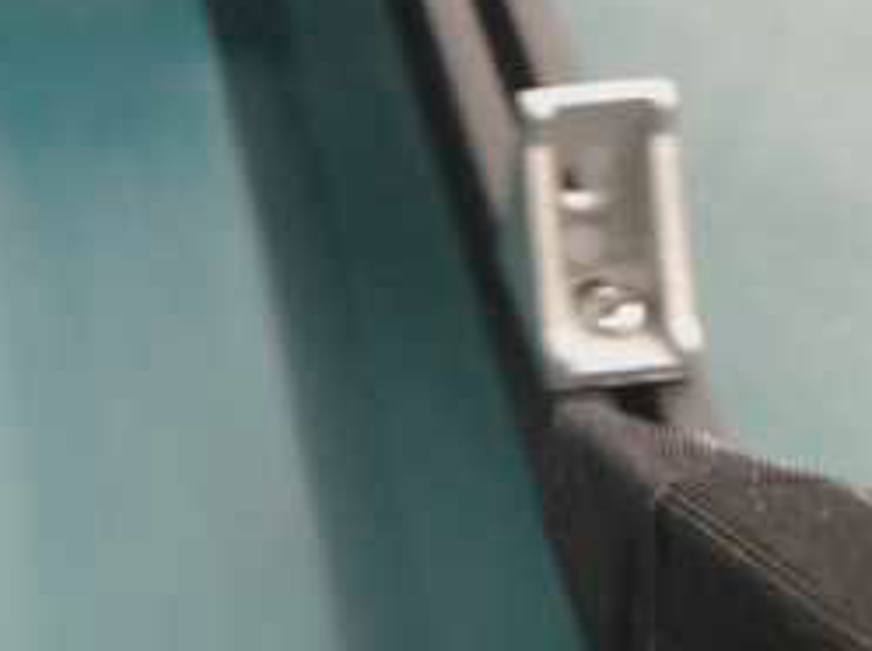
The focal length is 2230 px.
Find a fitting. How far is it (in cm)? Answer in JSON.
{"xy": [607, 232], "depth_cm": 27.5}
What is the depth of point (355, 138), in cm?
37.2
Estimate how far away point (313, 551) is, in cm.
30.5
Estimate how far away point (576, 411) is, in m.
0.157
